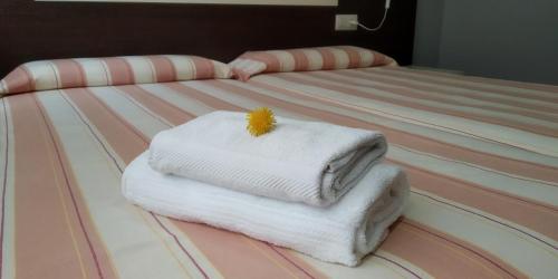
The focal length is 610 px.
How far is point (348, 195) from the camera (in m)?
1.056
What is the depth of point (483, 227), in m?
1.136
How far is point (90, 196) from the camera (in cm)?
123.9
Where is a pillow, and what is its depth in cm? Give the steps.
Position in the image: (307, 59)
Opposite edges: (229, 64), (390, 57)
Size in pixels = √((390 − 229)² + (64 − 57)²) = 161 px
Actual size ≈ 75.0 cm
Distance = focal length × actual size / size in pixels = 610 × 75.0 / 161 = 284.2 cm
